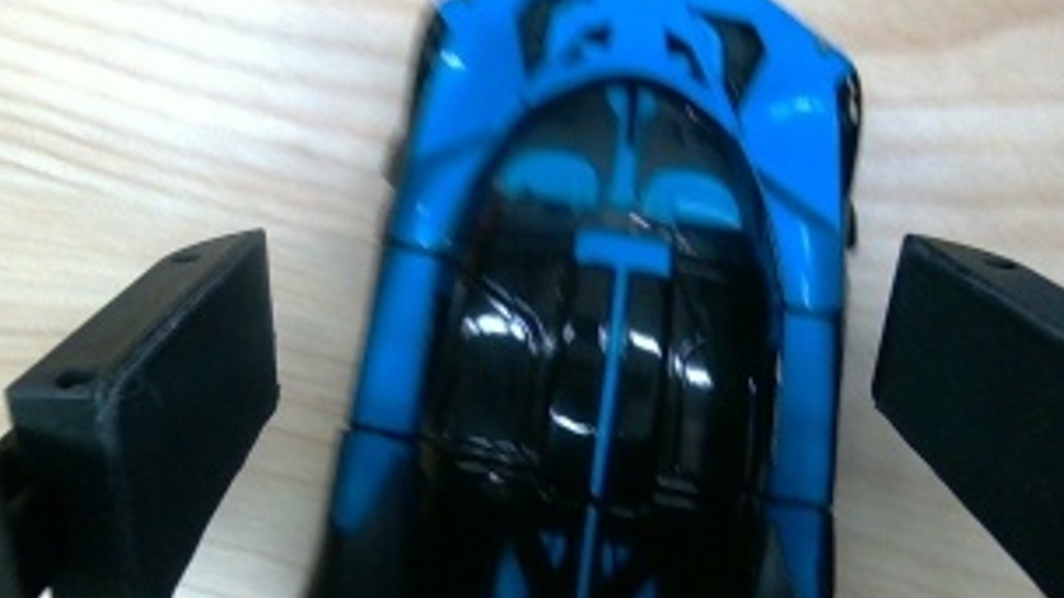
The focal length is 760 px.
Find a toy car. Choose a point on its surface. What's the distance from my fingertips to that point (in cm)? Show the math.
Where the fingertips would meet: pixel (559, 284), depth ≈ 11.2 cm
Toy car: pixel (579, 494), depth ≈ 7.7 cm
Forward = object depth − fingertip depth = 7.7 − 11.2 = -3.5 cm
Right of the fingertips ≈ -0.1 cm
Down from the fingertips ≈ 1.9 cm
Total distance = √(forward² + right² + down²) = √((-3.5)² + (-0.1)² + 1.9²) = 4.0 cm
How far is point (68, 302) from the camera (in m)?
0.13
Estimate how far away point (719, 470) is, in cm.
7.8
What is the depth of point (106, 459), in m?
0.06
